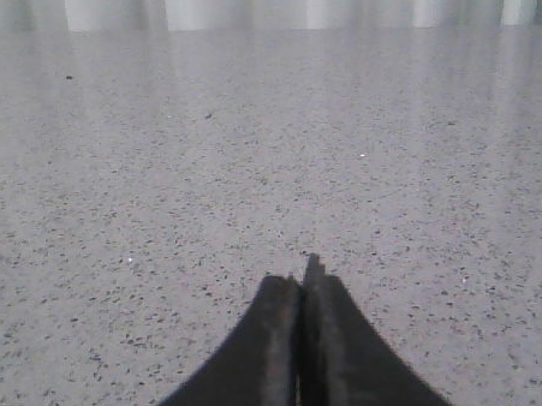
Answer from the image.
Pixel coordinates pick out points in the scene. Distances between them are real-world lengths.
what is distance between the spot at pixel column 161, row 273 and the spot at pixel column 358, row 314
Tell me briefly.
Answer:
Around 17.9 cm, point to point.
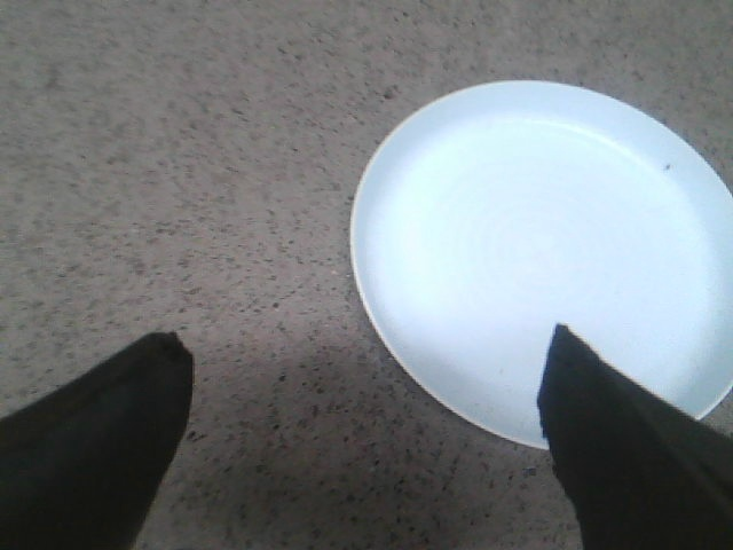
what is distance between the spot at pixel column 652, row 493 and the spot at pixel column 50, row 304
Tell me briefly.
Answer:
Around 24.4 cm, point to point.
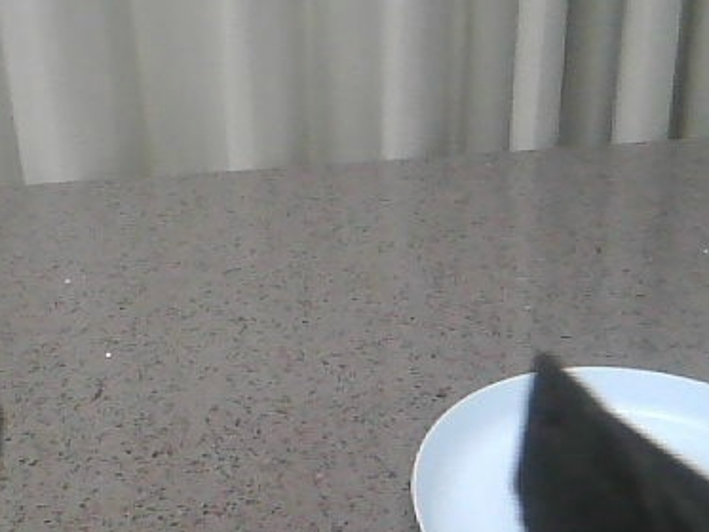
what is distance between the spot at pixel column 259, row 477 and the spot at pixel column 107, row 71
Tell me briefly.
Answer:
Around 43.3 cm, point to point.
